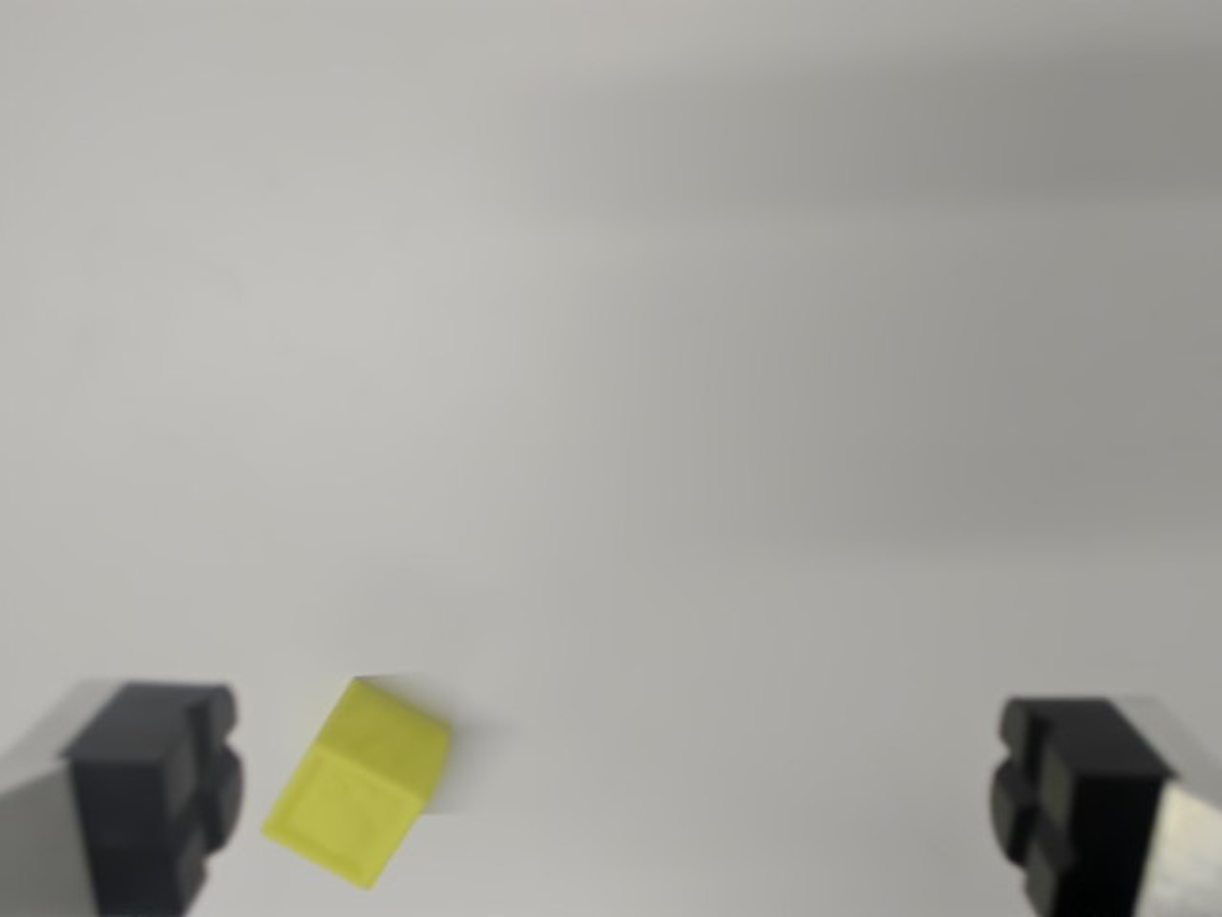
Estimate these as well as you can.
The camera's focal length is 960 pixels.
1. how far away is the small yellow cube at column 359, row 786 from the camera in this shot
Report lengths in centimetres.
approx. 41.2 cm
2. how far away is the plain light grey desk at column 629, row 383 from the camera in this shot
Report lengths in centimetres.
approx. 41.7 cm
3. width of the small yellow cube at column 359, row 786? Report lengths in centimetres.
approx. 5.5 cm
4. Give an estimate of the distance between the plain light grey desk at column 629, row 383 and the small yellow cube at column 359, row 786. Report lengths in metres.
approx. 0.206 m
